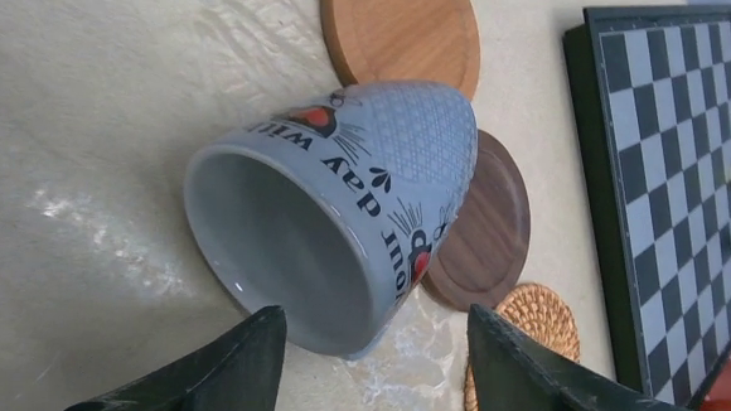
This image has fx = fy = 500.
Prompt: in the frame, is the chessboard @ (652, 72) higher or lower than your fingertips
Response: Higher.

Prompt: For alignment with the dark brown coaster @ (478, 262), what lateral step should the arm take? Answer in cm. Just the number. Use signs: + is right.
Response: +5.0

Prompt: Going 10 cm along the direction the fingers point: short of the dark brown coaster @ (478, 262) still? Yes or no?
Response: No.

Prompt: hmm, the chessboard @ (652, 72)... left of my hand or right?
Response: right

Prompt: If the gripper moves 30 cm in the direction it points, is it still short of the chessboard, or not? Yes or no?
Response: No.

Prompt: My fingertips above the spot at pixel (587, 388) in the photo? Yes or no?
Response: Yes.

